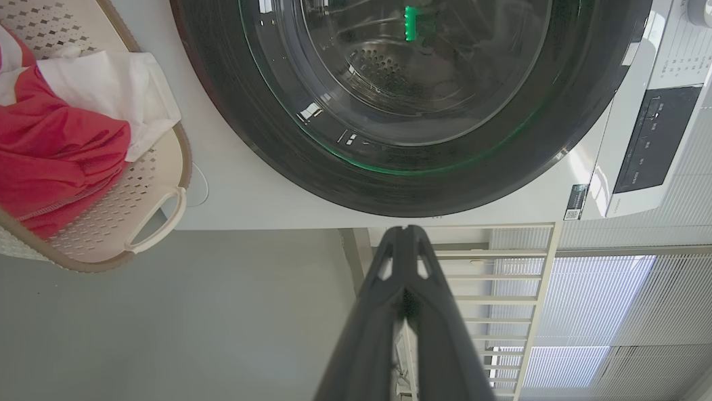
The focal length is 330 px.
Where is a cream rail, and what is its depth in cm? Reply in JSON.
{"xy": [512, 297], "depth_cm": 180.7}
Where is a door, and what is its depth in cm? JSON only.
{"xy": [404, 182], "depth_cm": 41.9}
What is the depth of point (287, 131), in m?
0.388
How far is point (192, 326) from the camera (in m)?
0.611
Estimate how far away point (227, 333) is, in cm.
71.2
